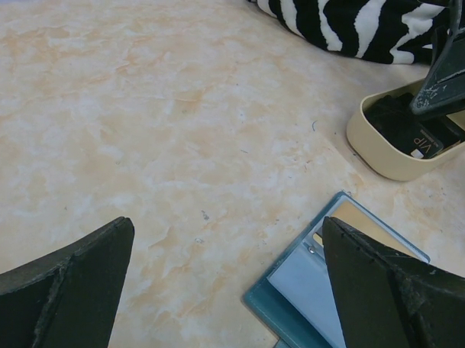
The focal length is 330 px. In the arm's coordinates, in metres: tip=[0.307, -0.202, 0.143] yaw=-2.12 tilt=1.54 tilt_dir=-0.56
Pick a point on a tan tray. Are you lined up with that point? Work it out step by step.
Tan tray: at (397, 165)
Where the gripper would land if lowered straight down: (200, 313)
Offset right in the image ≈ 0.198 m
Offset up in the image ≈ 0.150 m
Image right, in the arm's axes = (cos(yaw), sin(yaw)) = (cos(-2.12), sin(-2.12)) = (-0.522, -0.853)
Image up, in the arm's axes = (-sin(yaw), cos(yaw)) = (0.853, -0.522)
Move = offset right × image right + offset up × image up = 0.198 × (-0.522, -0.853) + 0.150 × (0.853, -0.522) = (0.025, -0.247) m
New position = tip + move = (0.307, -0.202) + (0.025, -0.247) = (0.332, -0.449) m
Length of the move = √(0.025² + (-0.247)²) = 0.248 m
Lined up (within 0.02 m)? 0.248 ≥ 0.02, so no
